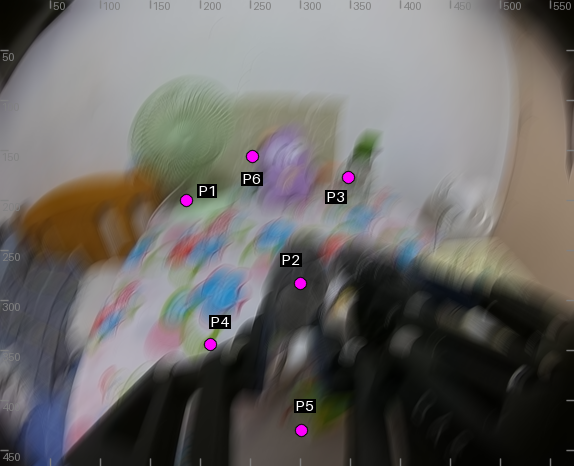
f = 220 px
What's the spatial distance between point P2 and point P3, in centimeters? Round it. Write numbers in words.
Fifty-four centimetres
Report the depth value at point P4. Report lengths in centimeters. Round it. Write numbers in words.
Twenty-four centimetres
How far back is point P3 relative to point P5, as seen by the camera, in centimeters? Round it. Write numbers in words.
Forty-one centimetres
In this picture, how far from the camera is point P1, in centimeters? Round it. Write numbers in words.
Fifty-four centimetres
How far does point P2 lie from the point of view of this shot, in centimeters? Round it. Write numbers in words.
Eleven centimetres
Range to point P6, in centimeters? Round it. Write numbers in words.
Sixty-one centimetres
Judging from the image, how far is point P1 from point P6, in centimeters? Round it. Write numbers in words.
Twenty-four centimetres
